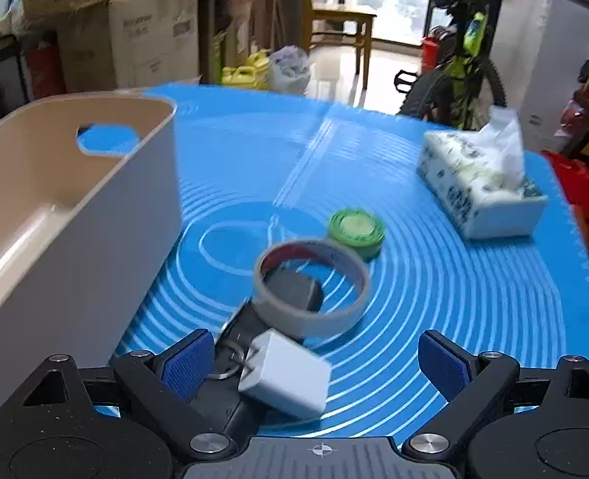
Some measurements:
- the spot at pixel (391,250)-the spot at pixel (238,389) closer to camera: The spot at pixel (238,389)
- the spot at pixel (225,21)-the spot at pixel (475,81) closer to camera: The spot at pixel (475,81)
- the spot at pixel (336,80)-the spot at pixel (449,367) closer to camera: The spot at pixel (449,367)
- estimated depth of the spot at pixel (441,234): 34cm
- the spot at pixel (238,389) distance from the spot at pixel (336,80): 206cm
